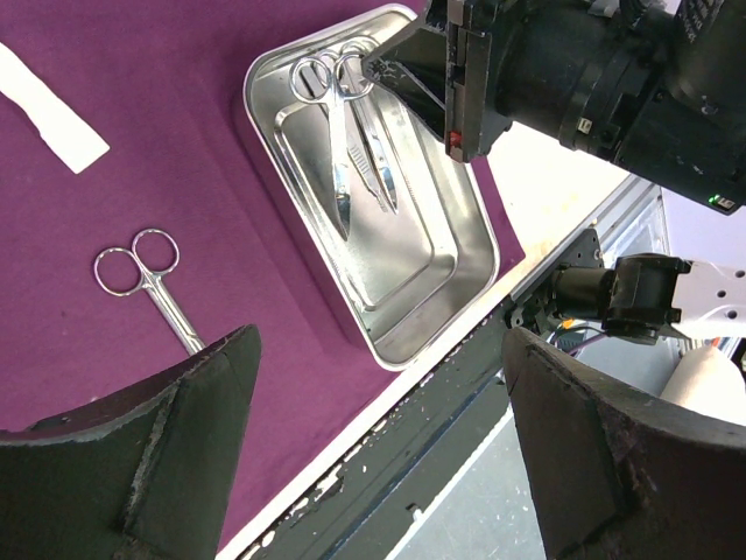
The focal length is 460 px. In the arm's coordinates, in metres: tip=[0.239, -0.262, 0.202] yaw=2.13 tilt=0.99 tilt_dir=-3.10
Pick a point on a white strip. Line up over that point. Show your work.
White strip: at (65, 133)
Going straight down, the gripper lands at: (214, 297)
Offset right in the image ≈ -0.080 m
Offset up in the image ≈ 0.094 m
Image right, in the arm's axes = (cos(yaw), sin(yaw)) = (cos(2.13), sin(2.13)) = (-0.531, 0.848)
Image up, in the arm's axes = (-sin(yaw), cos(yaw)) = (-0.848, -0.531)
Move = offset right * image right + offset up * image up = -0.080 * (-0.531, 0.848) + 0.094 * (-0.848, -0.531) = (-0.037, -0.118) m
Target = tip + move = (0.239, -0.262) + (-0.037, -0.118) = (0.202, -0.380) m
Distance to move = sqrt((-0.037)^2 + (-0.118)^2) = 0.124 m
Lined up before the move (within 0.02 m)? 0.124 >= 0.02, so no
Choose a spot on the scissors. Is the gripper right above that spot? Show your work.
Scissors: at (152, 279)
Going straight down, the gripper lands at: (214, 297)
Offset right in the image ≈ -0.039 m
Offset up in the image ≈ 0.014 m
Image right, in the arm's axes = (cos(yaw), sin(yaw)) = (cos(2.13), sin(2.13)) = (-0.531, 0.848)
Image up, in the arm's axes = (-sin(yaw), cos(yaw)) = (-0.848, -0.531)
Move = offset right * image right + offset up * image up = -0.039 * (-0.531, 0.848) + 0.014 * (-0.848, -0.531) = (0.009, -0.041) m
Target = tip + move = (0.239, -0.262) + (0.009, -0.041) = (0.248, -0.303) m
Distance to move = sqrt(0.009^2 + (-0.041)^2) = 0.042 m
Lined up (within 0.02 m)? 0.042 >= 0.02, so no
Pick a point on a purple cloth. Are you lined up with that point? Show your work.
Purple cloth: at (152, 70)
Going straight down, the gripper lands at: (214, 297)
Offset right in the image ≈ -0.037 m
Offset up in the image ≈ 0.137 m
Image right, in the arm's axes = (cos(yaw), sin(yaw)) = (cos(2.13), sin(2.13)) = (-0.531, 0.848)
Image up, in the arm's axes = (-sin(yaw), cos(yaw)) = (-0.848, -0.531)
Move = offset right * image right + offset up * image up = -0.037 * (-0.531, 0.848) + 0.137 * (-0.848, -0.531) = (-0.097, -0.104) m
Target = tip + move = (0.239, -0.262) + (-0.097, -0.104) = (0.142, -0.366) m
Distance to move = sqrt((-0.097)^2 + (-0.104)^2) = 0.142 m
Lined up (within 0.02 m)? 0.142 >= 0.02, so no
